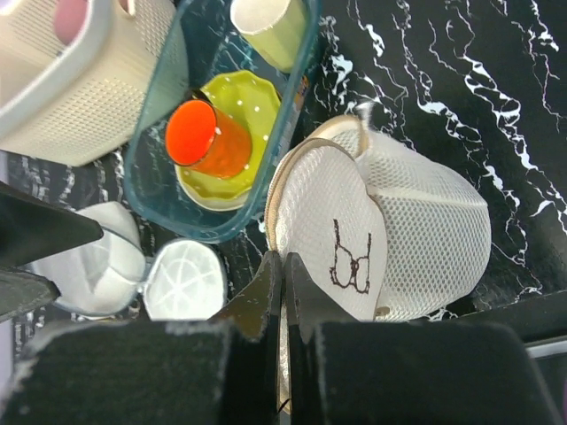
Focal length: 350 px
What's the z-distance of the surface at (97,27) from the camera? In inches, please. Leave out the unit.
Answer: 16.9
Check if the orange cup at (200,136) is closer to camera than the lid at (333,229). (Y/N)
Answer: N
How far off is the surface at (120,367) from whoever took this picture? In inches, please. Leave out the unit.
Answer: 1.2
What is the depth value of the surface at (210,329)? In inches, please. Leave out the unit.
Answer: 1.3
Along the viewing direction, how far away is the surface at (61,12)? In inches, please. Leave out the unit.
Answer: 23.3
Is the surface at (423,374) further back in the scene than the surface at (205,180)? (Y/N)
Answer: N
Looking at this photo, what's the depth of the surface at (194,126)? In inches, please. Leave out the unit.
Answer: 17.1
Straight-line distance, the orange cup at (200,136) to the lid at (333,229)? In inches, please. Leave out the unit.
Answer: 11.7
